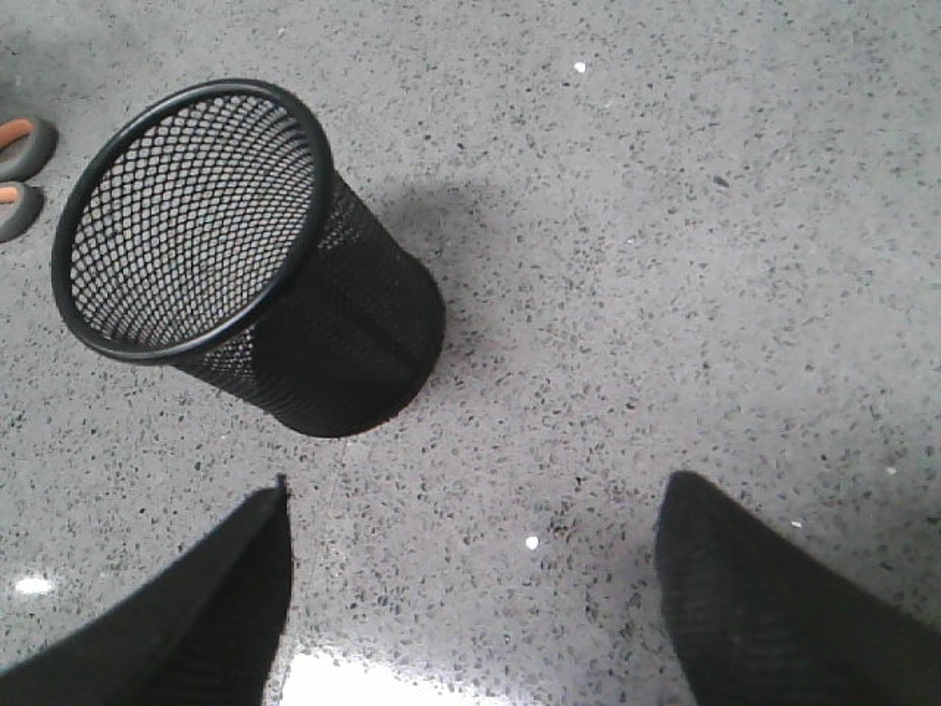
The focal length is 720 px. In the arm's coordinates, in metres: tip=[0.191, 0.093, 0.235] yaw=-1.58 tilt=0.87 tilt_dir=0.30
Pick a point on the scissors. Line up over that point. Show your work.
Scissors: pixel (34, 136)
Where the gripper would land: (617, 603)
Error right in the picture ≈ -0.277 m
Error up in the picture ≈ 0.249 m
Picture right, in the arm's axes = (cos(yaw), sin(yaw)) = (cos(-1.58), sin(-1.58)) = (-0.009, -1.000)
Picture up, in the arm's axes = (-sin(yaw), cos(yaw)) = (1.000, -0.009)
Move = error right × picture right + error up × picture up = -0.277 × (-0.009, -1.000) + 0.249 × (1.000, -0.009) = (0.251, 0.275) m
Target = tip + move = (0.191, 0.093) + (0.251, 0.275) = (0.442, 0.368) m
Distance to move = √(0.251² + 0.275²) = 0.372 m
Lined up already (within 0.02 m)? 0.372 ≥ 0.02, so no
